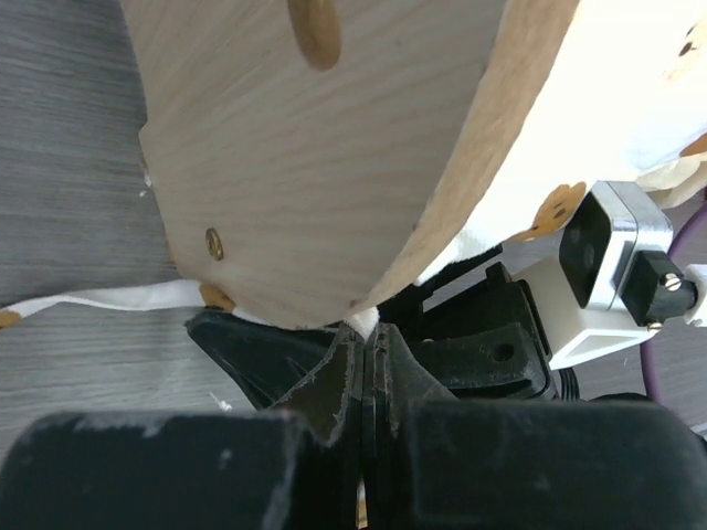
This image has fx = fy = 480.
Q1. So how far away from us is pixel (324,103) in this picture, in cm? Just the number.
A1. 9.4

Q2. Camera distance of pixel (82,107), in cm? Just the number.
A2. 22.9

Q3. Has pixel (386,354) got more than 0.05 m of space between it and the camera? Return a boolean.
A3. True

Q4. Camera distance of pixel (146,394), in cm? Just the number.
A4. 25.5

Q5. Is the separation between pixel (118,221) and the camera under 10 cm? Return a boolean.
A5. False

